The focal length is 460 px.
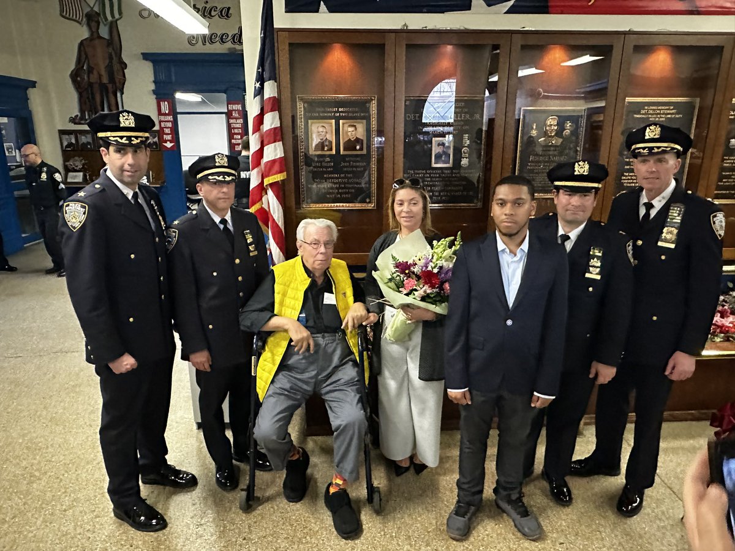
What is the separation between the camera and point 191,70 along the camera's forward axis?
8.49m

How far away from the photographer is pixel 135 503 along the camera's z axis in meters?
2.32

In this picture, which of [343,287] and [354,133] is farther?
[354,133]

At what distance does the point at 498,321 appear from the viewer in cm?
201

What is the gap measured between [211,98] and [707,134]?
28.3 feet

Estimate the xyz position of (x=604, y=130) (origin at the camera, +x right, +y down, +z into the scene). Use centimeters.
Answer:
(168, -103, 324)

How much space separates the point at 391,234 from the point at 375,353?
2.21 feet

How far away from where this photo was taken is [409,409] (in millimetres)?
2545

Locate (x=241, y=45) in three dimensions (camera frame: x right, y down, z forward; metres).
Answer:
(-2.33, -4.24, 8.43)

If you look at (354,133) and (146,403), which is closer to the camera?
(146,403)

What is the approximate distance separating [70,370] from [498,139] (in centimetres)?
405

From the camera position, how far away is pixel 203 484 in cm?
263

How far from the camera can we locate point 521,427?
2.18 m

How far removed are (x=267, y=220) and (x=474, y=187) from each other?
1.57 metres

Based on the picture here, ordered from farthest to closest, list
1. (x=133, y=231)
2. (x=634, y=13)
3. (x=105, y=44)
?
(x=105, y=44) > (x=634, y=13) > (x=133, y=231)

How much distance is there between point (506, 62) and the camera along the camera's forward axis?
312 centimetres

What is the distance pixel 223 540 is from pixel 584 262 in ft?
7.22

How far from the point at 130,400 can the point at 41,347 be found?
305 centimetres

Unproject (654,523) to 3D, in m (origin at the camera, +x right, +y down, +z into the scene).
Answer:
(1.47, 1.27, 2.35)

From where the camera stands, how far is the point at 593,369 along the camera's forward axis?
2.28 metres

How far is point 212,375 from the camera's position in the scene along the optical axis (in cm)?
240

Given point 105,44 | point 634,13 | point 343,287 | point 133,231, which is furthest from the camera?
point 105,44

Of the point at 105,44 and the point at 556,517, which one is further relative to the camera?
the point at 105,44
